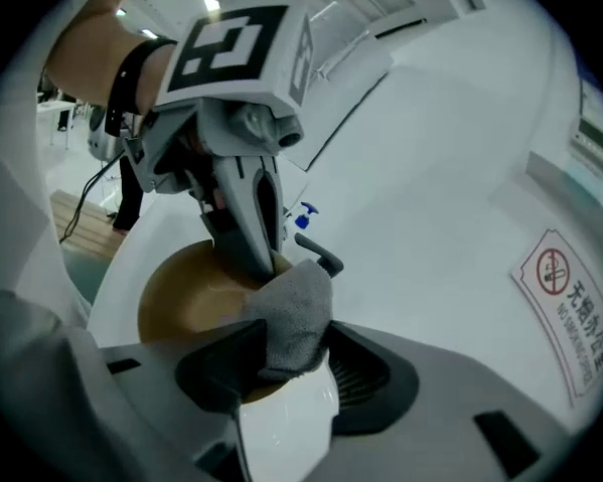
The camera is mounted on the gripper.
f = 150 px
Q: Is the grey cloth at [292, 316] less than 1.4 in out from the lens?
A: No
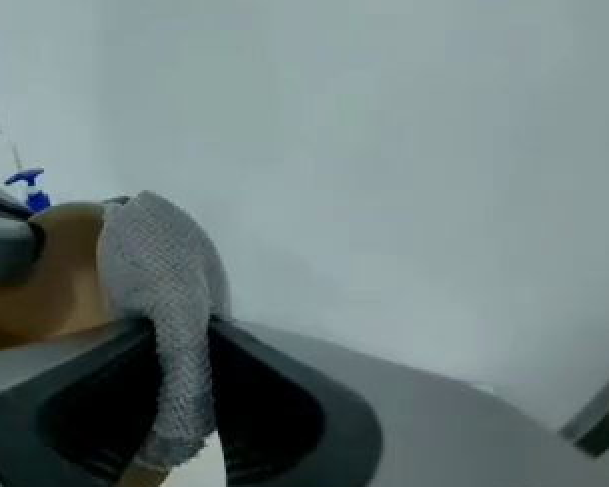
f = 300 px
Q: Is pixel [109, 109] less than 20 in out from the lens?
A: Yes
